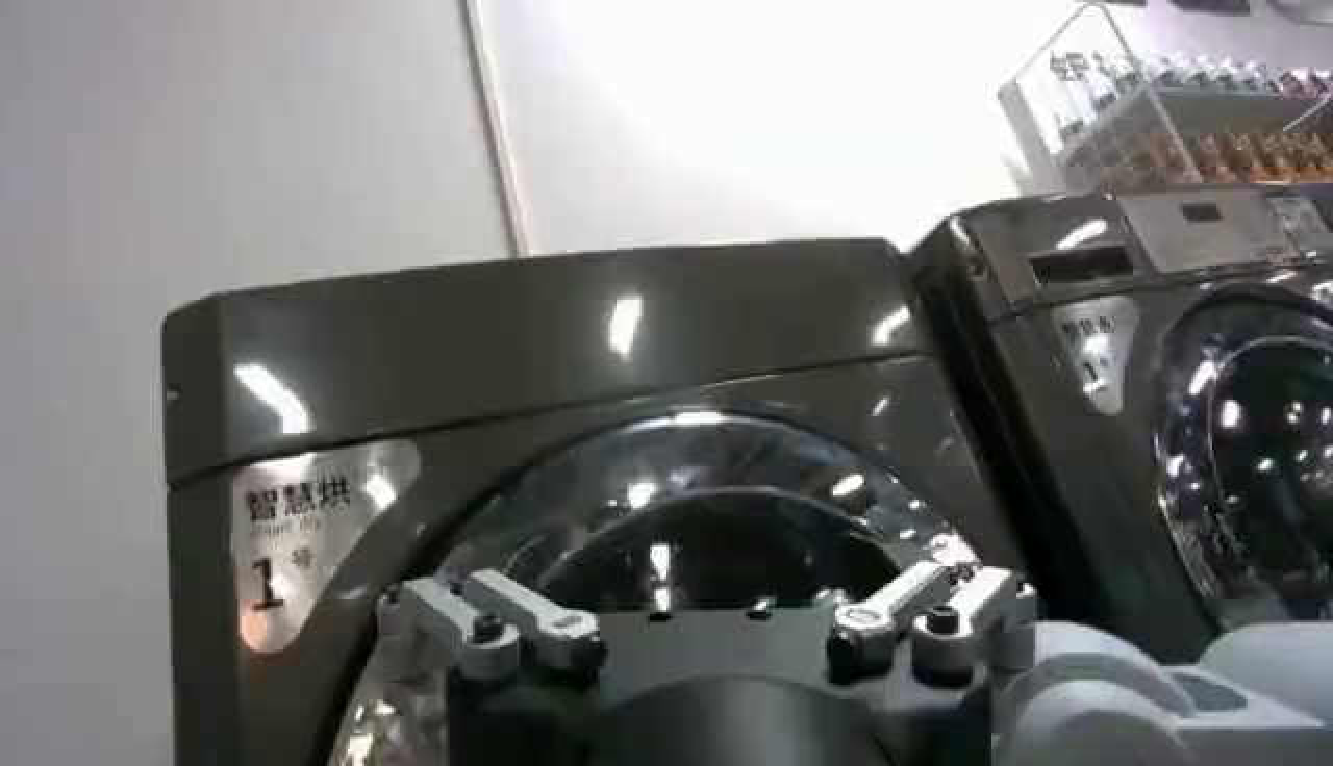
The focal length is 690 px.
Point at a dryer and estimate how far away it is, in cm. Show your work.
Position in the image: (650, 427)
Edge pixels: (168, 540), (972, 459)
Span in the image = √((972 - 168)² + (540 - 459)²) = 808 px
True span ≈ 62.1 cm
Depth = focal length × true span / span in the image = 690 × 62.1 / 808 = 53.0 cm
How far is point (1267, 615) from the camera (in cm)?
62.2
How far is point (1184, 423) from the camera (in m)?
0.697
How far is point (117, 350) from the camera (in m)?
1.082
